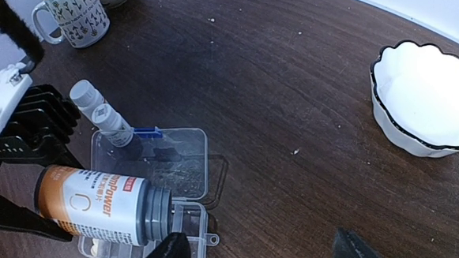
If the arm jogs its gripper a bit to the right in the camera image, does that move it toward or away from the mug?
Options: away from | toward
away from
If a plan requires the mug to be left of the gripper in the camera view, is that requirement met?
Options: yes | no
yes
